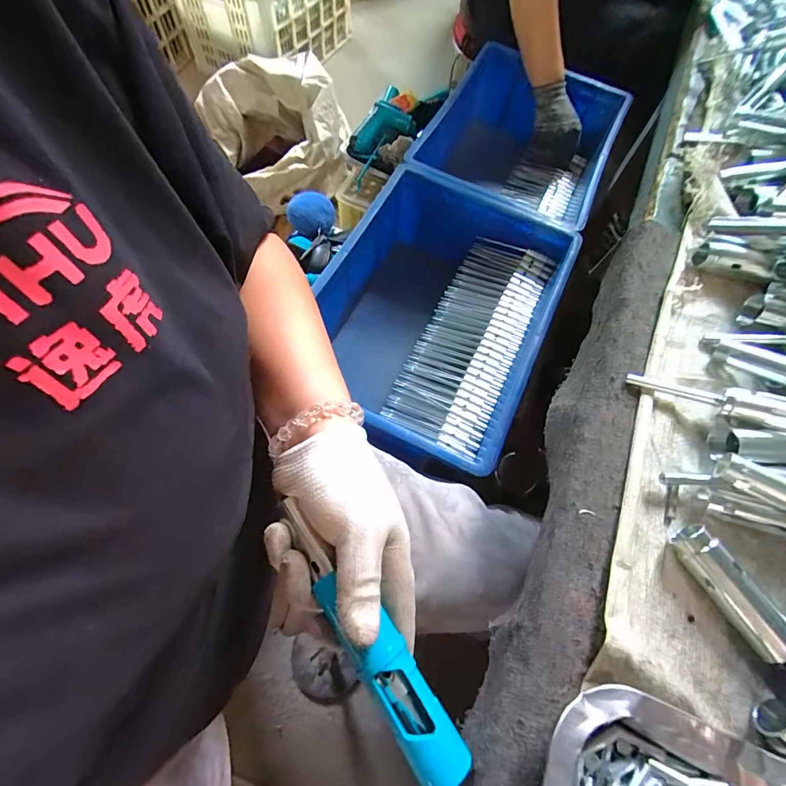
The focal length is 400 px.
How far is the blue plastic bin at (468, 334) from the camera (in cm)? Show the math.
Edge pixels: (482, 196), (386, 451)
Physical size ~ 39.4 cm
Size in the image = sqrt((482 - 386)**2 + (451 - 196)**2) = 272 px
Distance from the camera = focal length * physical size / size in the image = 400 * 39.4 / 272 = 57.9 cm
